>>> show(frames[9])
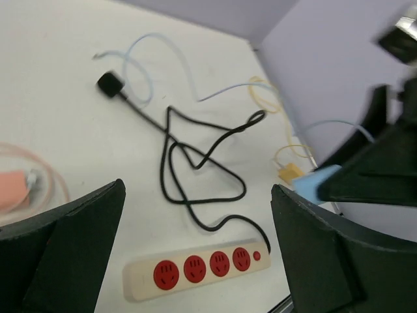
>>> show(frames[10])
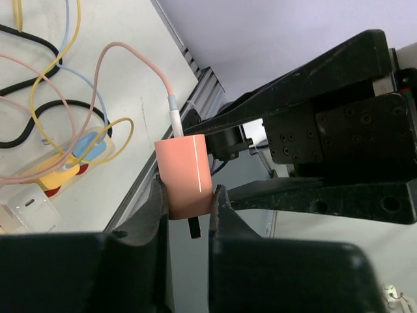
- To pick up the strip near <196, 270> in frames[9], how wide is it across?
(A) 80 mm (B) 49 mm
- (B)
